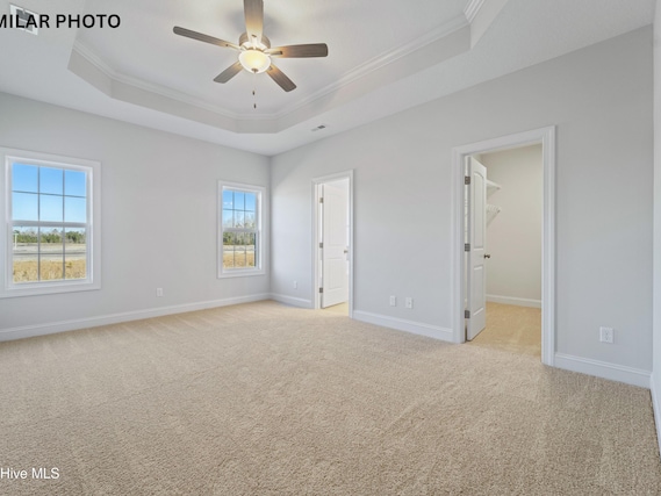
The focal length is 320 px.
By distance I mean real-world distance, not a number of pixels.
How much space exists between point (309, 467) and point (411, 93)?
3530 mm

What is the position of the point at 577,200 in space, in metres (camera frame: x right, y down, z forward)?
(2.10, -0.40, 2.76)

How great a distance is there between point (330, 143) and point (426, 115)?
5.27 feet

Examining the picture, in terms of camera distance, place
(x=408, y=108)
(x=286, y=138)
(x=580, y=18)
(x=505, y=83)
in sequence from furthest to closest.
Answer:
1. (x=286, y=138)
2. (x=408, y=108)
3. (x=505, y=83)
4. (x=580, y=18)

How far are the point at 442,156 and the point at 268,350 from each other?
284 cm

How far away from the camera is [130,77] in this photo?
367 cm

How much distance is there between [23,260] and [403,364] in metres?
4.41

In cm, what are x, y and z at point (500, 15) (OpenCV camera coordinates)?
(122, -167, 234)

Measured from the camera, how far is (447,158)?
3607 mm

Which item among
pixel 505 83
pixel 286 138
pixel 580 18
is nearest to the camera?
pixel 580 18

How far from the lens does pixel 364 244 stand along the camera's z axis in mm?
4485

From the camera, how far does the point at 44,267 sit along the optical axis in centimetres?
384

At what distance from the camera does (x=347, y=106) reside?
12.6ft

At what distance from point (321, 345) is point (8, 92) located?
438 centimetres

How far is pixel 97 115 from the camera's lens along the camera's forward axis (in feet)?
13.4

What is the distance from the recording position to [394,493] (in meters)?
1.45

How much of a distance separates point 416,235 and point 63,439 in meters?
3.52

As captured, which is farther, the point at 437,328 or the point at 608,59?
the point at 437,328

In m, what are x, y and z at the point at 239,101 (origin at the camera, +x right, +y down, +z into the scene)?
(-1.22, -1.97, 4.30)

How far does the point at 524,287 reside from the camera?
5.63m

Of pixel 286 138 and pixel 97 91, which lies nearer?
pixel 97 91

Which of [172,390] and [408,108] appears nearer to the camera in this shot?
[172,390]

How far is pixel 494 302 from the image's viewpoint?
19.3ft
